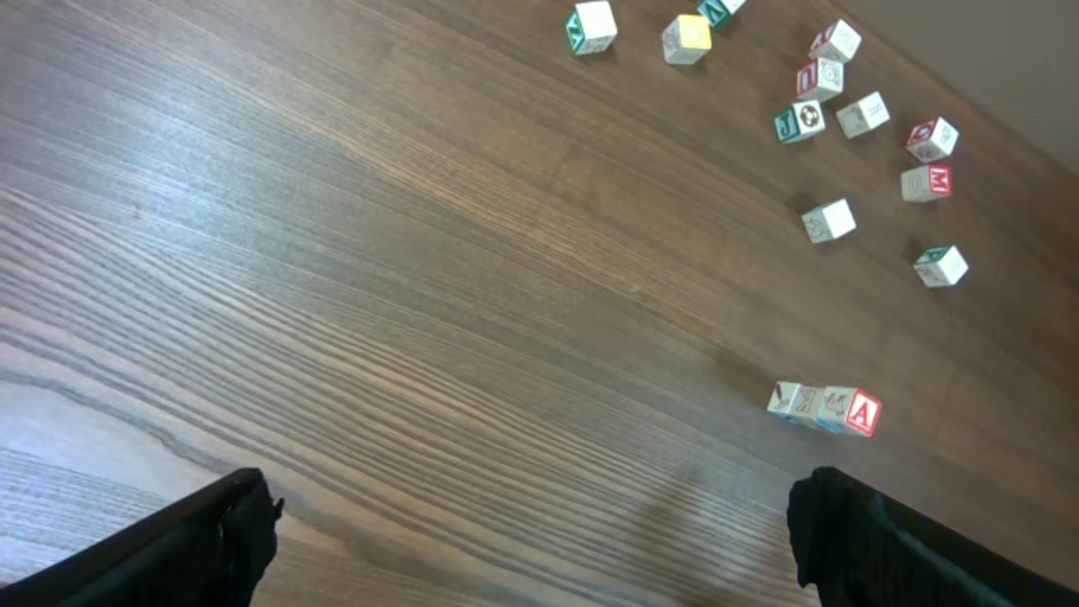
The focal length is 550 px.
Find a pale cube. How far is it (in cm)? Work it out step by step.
Pixel: (934, 135)
Edge pixels: (919, 126), (948, 156)
Apparent span = sqrt((948 - 919)^2 + (156 - 126)^2) = 42 px
Actual span: about 4.3 cm
Distance = focal length * actual span / apparent span = 550 * 4.3 / 42 = 56.3 cm
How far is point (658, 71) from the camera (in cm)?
50.2
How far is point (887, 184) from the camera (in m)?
0.571
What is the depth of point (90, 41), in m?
0.374
